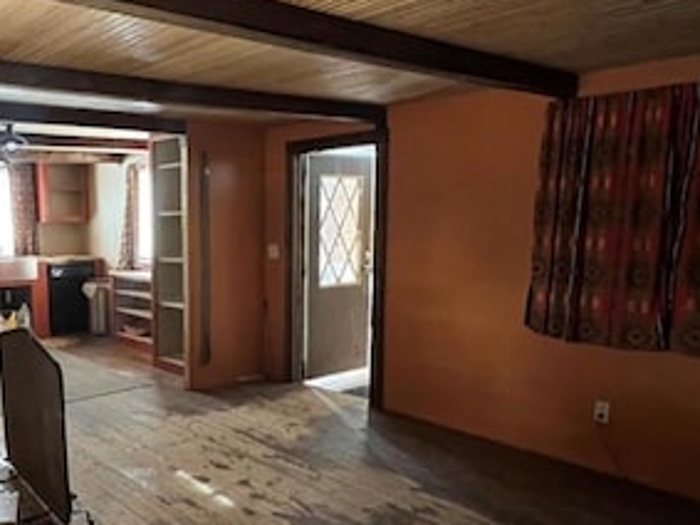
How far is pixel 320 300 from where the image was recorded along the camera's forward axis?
577 cm

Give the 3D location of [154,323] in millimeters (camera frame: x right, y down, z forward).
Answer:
(-1782, 549, 5972)

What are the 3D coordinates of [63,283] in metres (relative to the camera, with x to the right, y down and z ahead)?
(-3.30, 0.23, 7.40)

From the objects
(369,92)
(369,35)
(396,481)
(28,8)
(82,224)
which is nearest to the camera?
(28,8)

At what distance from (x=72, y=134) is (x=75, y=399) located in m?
2.40

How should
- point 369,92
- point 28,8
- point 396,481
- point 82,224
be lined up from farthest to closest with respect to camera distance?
1. point 82,224
2. point 369,92
3. point 396,481
4. point 28,8

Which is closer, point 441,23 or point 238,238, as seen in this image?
point 441,23

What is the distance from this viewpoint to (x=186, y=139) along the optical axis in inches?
204

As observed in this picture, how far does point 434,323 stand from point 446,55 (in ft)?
6.24

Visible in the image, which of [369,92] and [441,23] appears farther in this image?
[369,92]

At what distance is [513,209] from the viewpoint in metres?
4.19

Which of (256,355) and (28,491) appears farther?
(256,355)

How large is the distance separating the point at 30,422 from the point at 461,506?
6.73 feet

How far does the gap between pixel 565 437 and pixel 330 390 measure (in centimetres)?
192

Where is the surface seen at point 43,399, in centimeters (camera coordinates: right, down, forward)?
(-130, 58, 267)

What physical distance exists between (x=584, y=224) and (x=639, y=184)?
29 cm

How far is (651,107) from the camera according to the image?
362 cm

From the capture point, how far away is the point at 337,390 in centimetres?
539

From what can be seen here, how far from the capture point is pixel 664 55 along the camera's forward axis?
11.7ft

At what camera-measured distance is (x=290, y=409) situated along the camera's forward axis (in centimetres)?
479

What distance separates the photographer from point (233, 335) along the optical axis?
5.55 m

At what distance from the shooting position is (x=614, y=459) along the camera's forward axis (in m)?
3.83

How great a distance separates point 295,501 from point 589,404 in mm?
1707
